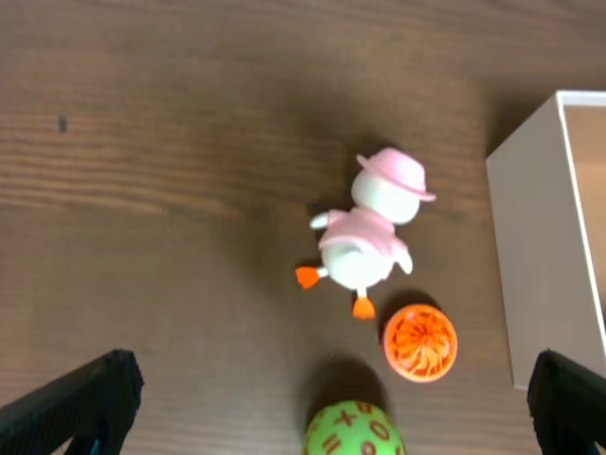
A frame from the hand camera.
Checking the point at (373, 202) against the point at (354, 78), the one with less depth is the point at (373, 202).
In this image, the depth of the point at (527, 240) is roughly 28.0 centimeters.
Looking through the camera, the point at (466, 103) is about 36.0 centimeters away.
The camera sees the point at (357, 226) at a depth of 28.0 centimeters.
